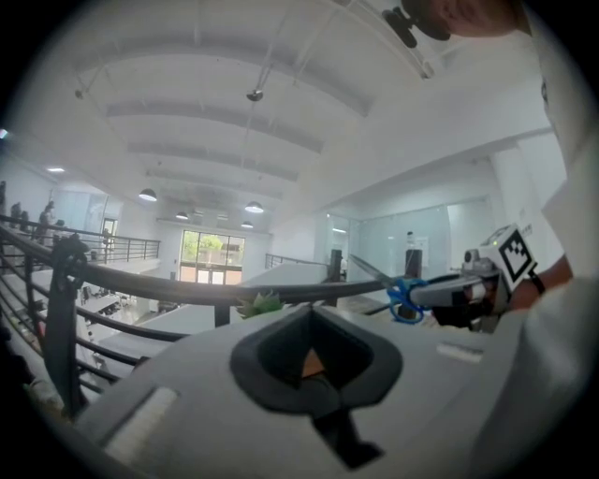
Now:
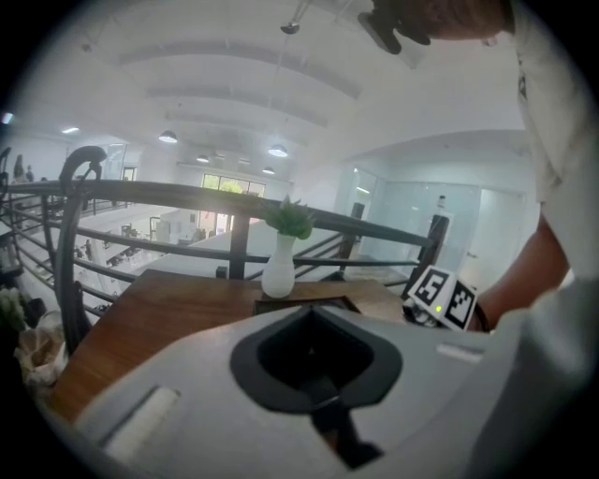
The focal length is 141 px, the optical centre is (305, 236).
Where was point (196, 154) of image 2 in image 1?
[175, 211]
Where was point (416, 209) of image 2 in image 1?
[392, 237]
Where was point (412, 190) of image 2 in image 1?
[383, 224]
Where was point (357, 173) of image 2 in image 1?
[331, 218]
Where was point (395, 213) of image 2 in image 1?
[373, 248]
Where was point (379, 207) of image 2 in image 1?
[357, 243]
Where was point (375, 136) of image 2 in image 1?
[340, 185]
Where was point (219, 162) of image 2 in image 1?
[198, 219]
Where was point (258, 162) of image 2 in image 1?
[236, 217]
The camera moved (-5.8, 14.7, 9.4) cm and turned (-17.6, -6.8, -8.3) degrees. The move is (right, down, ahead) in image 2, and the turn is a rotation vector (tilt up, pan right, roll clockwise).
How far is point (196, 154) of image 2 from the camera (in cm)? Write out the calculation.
In image 1: (175, 211)
Lens distortion: too large to triangulate
Depth ~ 418.5 cm
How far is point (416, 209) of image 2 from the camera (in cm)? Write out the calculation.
In image 1: (392, 237)
Lens distortion: too large to triangulate
Depth ~ 294.7 cm
